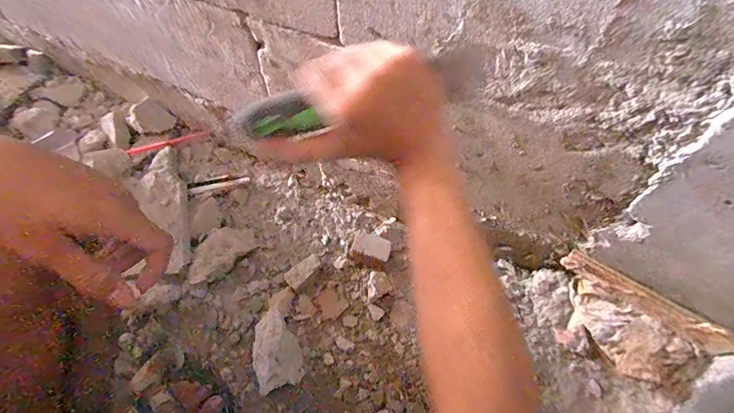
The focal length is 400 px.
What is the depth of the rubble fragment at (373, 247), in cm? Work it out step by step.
Opposite edges: (353, 241), (390, 253)
Real span: about 6.6 cm
Apparent span = sqrt((390 - 353)^2 + (253 - 241)^2) = 39 px
Distance from the camera = focal length * real span / apparent span = 400 * 6.6 / 39 = 67.7 cm
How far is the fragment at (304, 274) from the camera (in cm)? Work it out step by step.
Opposite edges: (317, 255), (288, 285)
Real span: about 7.0 cm
Apparent span = sqrt((317 - 288)^2 + (285 - 255)^2) = 42 px
Distance from the camera = focal length * real span / apparent span = 400 * 7.0 / 42 = 66.7 cm
